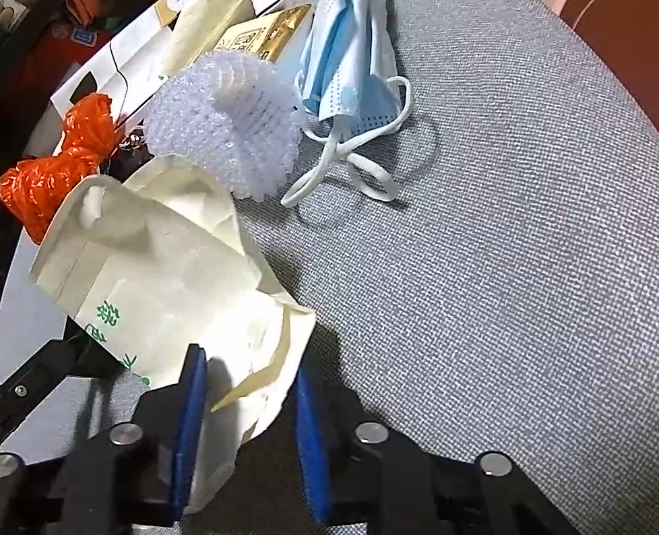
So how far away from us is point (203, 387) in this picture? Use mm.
101 mm.
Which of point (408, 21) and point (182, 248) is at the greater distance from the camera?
Point (408, 21).
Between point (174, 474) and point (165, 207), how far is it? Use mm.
89 mm.
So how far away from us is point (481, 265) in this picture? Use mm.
111 mm.
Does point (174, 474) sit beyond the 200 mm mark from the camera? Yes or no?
No.
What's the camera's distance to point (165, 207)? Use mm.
129 mm.
